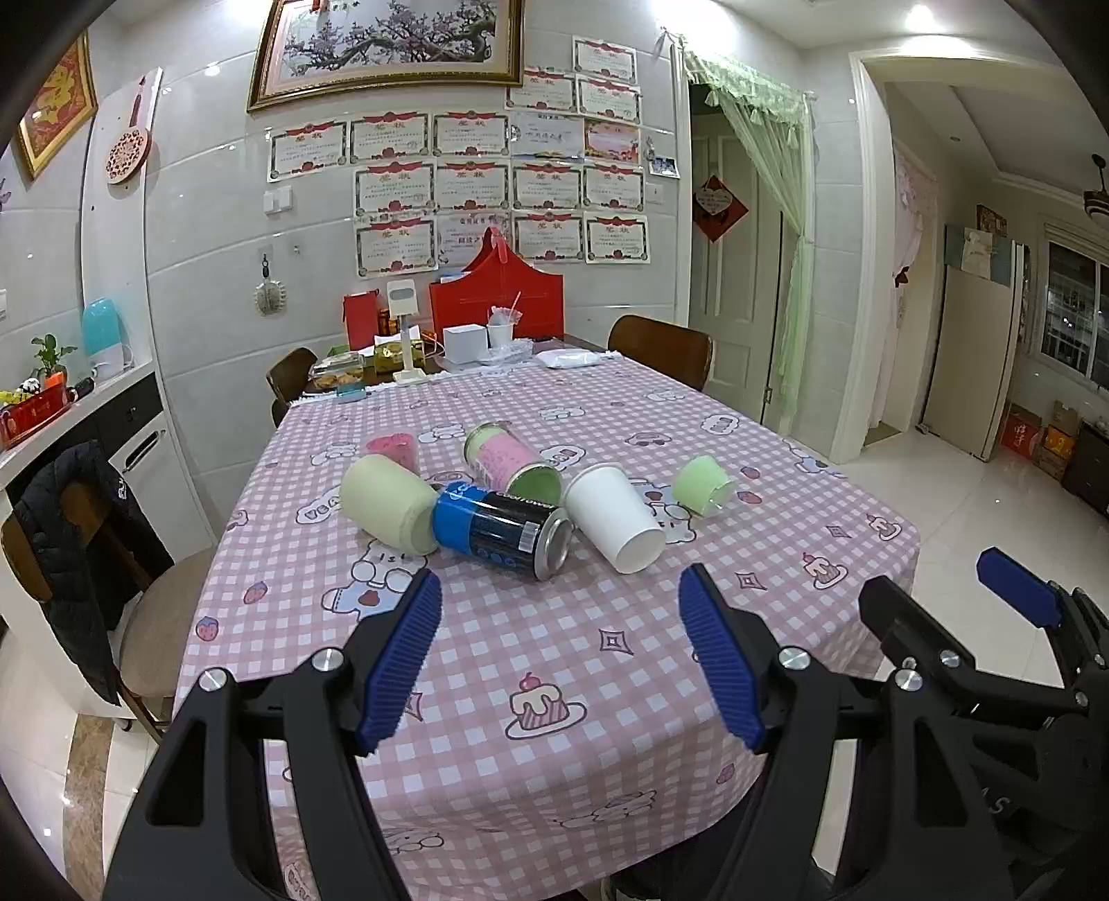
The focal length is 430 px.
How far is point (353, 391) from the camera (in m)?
0.823
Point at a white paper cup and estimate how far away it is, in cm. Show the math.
Location: (602, 502)
Opposite edges: (581, 473), (648, 565)
Size in the image = sqrt((648 - 581)**2 + (565 - 473)**2) = 114 px
Actual size ~ 10.5 cm
Distance = focal length * actual size / size in the image = 430 * 10.5 / 114 = 39.6 cm
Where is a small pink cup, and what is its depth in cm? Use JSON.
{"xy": [398, 445], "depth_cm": 46.0}
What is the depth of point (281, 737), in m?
0.062
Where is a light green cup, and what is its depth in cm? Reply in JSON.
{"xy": [702, 486], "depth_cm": 42.3}
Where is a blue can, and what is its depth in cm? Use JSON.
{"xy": [513, 533], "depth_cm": 34.2}
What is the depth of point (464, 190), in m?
1.203
